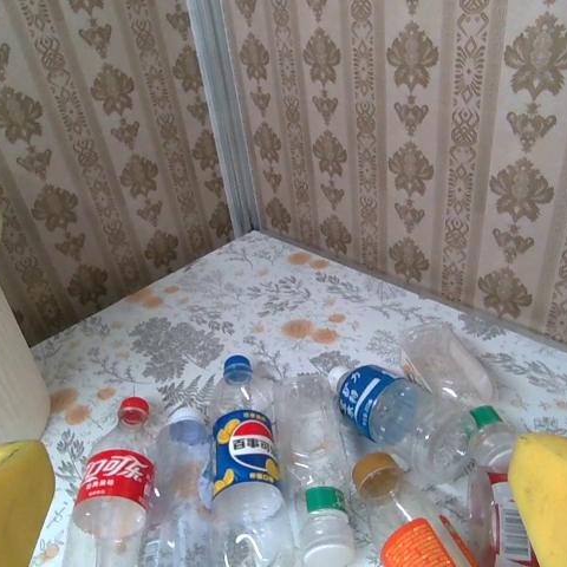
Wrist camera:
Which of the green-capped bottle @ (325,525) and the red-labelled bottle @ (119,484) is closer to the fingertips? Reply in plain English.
The closer one is the green-capped bottle.
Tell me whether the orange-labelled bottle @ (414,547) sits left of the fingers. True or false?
false
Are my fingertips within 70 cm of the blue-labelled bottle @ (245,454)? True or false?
true
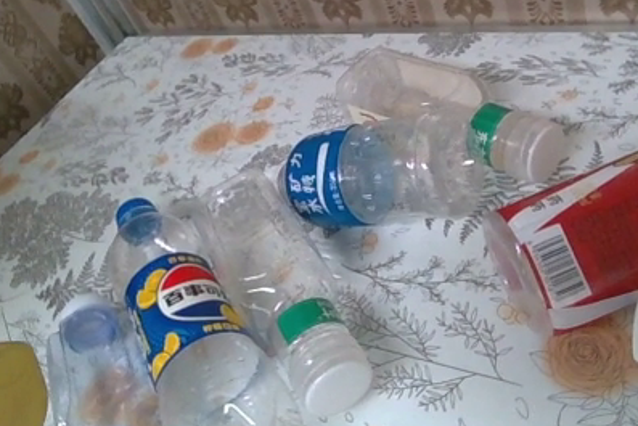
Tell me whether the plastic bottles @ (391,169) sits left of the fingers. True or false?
false
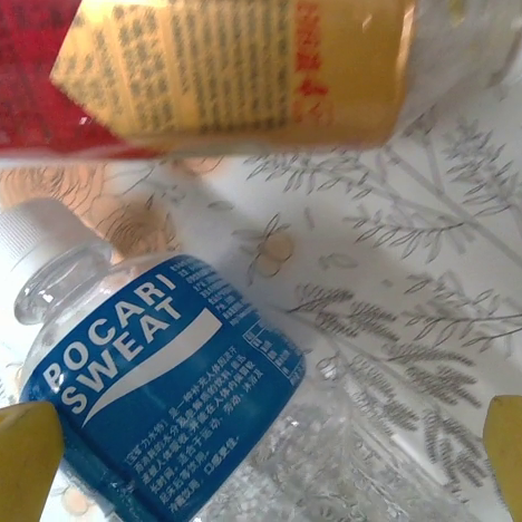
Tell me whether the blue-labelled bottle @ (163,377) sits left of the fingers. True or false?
true
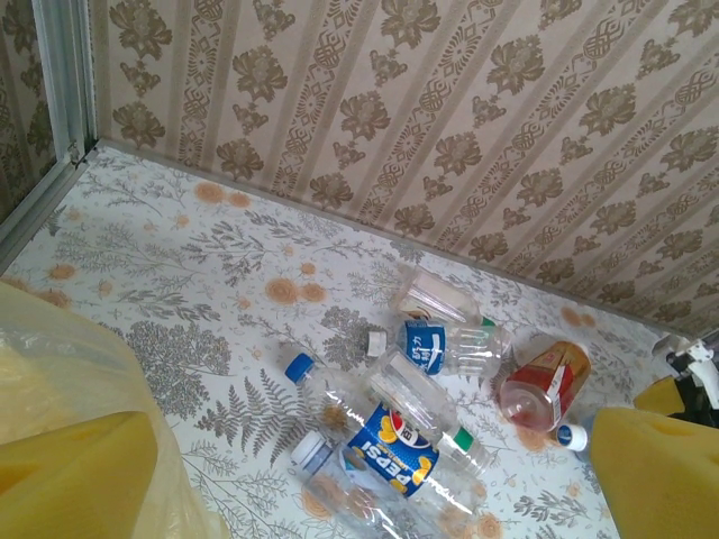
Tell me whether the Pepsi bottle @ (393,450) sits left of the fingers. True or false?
false
